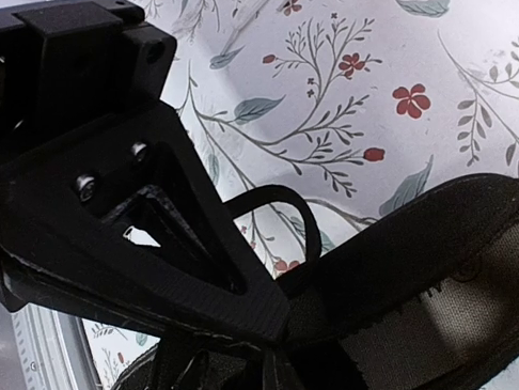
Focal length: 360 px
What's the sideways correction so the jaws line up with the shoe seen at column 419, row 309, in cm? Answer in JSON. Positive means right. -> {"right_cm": 6.2}
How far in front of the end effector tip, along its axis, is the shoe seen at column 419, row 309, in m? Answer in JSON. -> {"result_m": 0.017}
